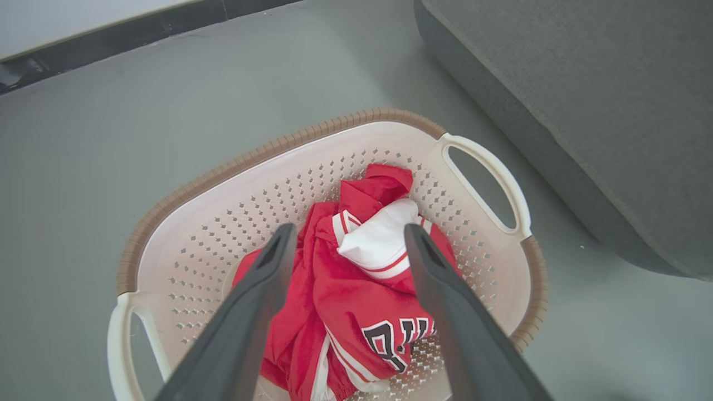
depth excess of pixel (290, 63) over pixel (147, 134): 3.2 inches
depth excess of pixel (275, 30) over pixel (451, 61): 3.1 inches
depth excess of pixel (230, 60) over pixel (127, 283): 11.3 inches
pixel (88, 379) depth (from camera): 11.1 inches
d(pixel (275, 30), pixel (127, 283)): 20.2 inches
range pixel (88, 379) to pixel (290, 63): 21.0 inches
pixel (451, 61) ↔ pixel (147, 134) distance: 19.2 inches
